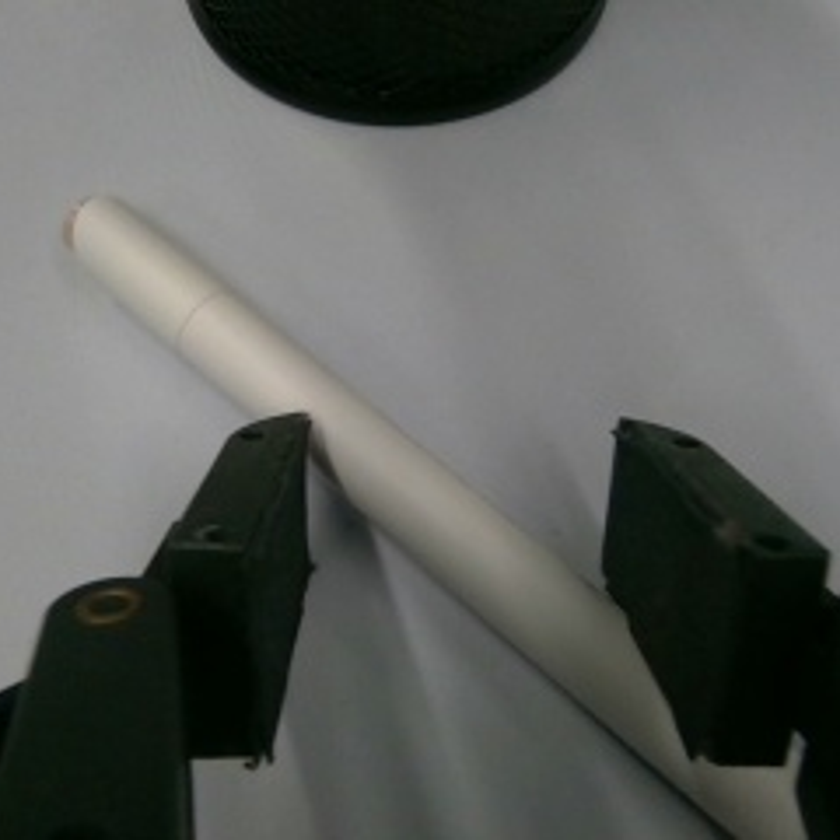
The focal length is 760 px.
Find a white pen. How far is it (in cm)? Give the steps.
Location: (344, 421)
Edges: (410, 557), (468, 488)
Apparent span = √((468 - 410)² + (557 - 488)²) = 90 px
Actual span ≈ 1.2 cm
Distance = focal length × actual span / apparent span = 760 × 1.2 / 90 = 10.1 cm
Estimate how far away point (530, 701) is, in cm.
10.2
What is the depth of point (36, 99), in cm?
13.7
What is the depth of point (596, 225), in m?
0.128
